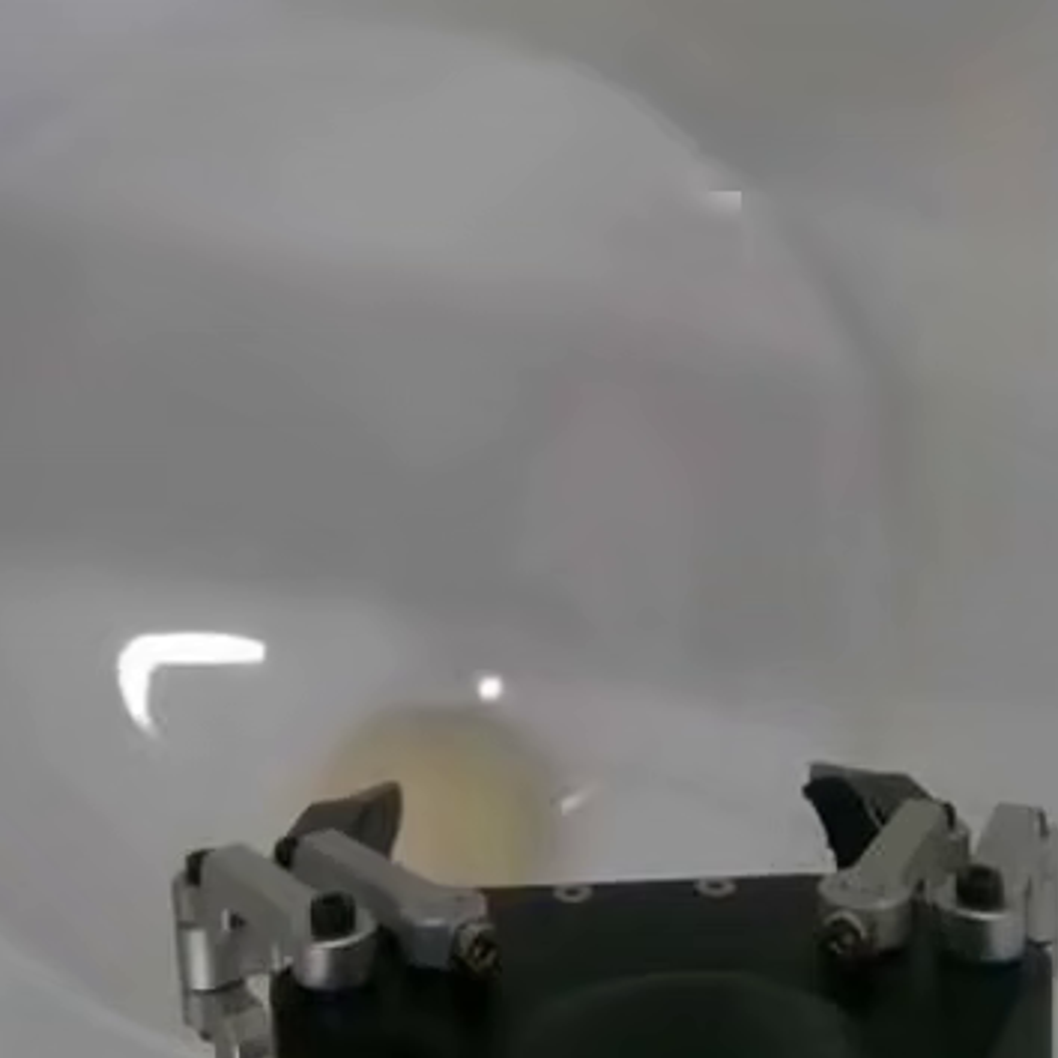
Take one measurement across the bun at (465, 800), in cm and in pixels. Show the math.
True span ~ 7.5 cm
Opposite edges: (363, 724), (545, 860)
Apparent span = sqrt((545 - 363)**2 + (860 - 724)**2) = 227 px
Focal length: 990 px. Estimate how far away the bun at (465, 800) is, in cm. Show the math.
Distance from the camera = focal length * true span / apparent span = 990 * 7.5 / 227 = 32.7 cm
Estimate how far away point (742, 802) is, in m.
0.334
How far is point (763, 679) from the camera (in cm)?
33.7
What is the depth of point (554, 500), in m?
0.325
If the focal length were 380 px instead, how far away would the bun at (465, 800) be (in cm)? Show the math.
Distance from the camera = focal length * true span / apparent span = 380 * 7.5 / 227 = 12.6 cm
